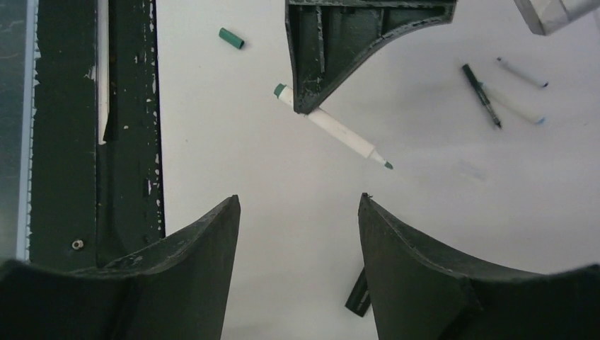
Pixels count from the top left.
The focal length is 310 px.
<question>What distance is the surface at (177, 193) from the camera at, in cm?</question>
<answer>32.9 centimetres</answer>
<question>Which is the more faraway one, the surface at (424, 73) or the surface at (110, 237)?</question>
<answer>The surface at (424, 73)</answer>
<question>How much distance separates the camera from the surface at (95, 135), in cm?</question>
<answer>32.1 centimetres</answer>
<question>Checking: how far is the surface at (192, 165) from my camera right now, in cm?</question>
<answer>33.9 centimetres</answer>
<question>Guess how far the surface at (412, 180) is from the lens. Report lengths in cm.</question>
<answer>38.5 centimetres</answer>
<question>How far is the surface at (13, 184) from me, looking through this camera, in cm?</question>
<answer>29.8 centimetres</answer>
